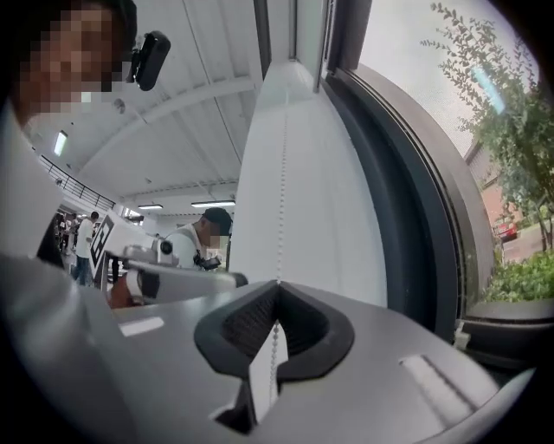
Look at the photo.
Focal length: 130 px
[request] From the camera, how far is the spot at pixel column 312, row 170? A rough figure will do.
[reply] 21 centimeters
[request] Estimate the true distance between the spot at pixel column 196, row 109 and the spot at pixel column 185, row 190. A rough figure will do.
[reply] 229 centimeters
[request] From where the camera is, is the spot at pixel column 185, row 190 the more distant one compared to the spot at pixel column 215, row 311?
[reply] yes
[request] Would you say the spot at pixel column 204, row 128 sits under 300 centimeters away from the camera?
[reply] yes
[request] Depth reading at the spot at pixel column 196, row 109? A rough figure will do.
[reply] 120 centimeters
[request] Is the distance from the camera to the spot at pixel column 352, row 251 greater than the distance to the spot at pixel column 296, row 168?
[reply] no
